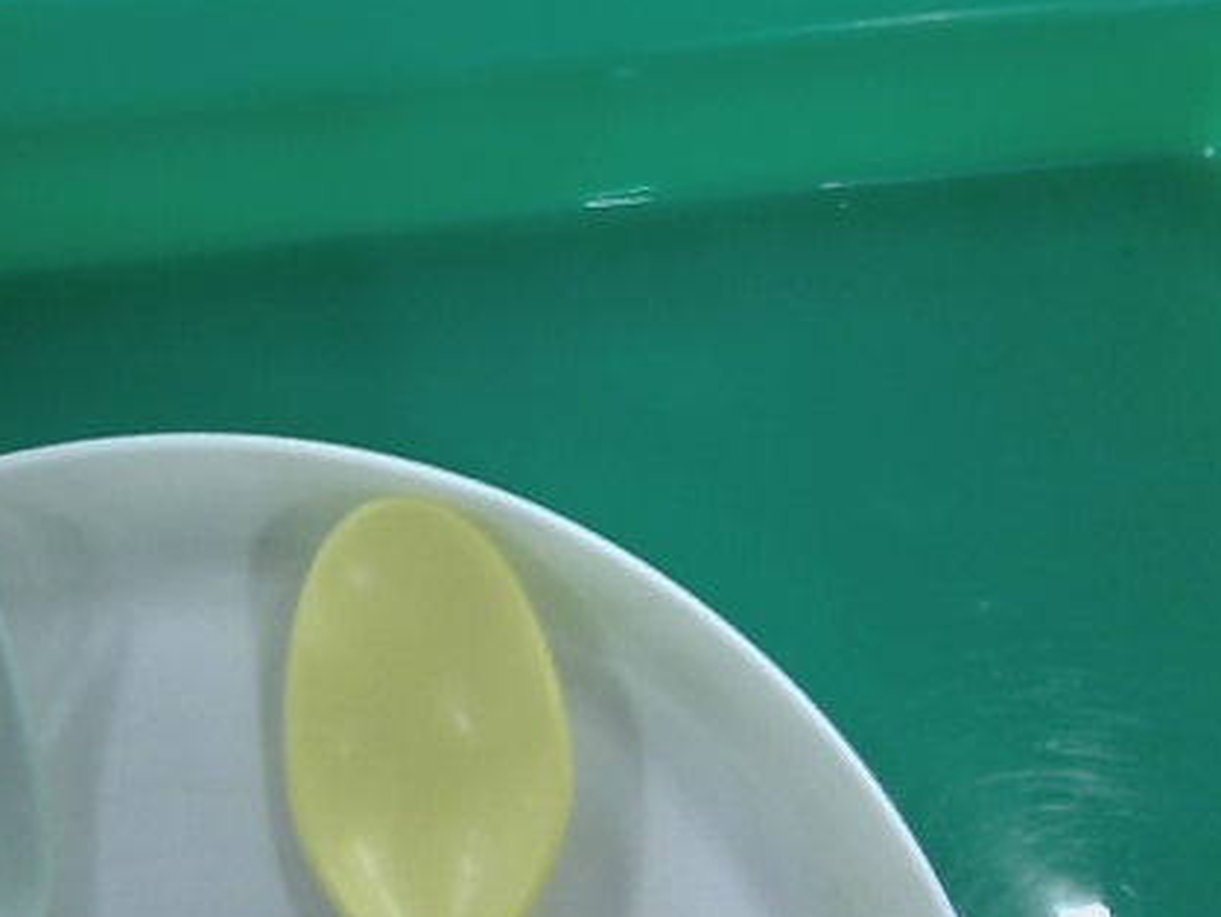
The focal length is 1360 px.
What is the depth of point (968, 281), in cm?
18.4
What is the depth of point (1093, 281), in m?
0.186
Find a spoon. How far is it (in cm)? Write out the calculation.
Location: (422, 696)
Endpoints: (290, 795), (571, 795)
Size in pixels = 571 - 290 = 281 px
Real size ≈ 3.2 cm
Depth = focal length × real size / size in pixels = 1360 × 3.2 / 281 = 15.5 cm
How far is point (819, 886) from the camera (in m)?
0.164
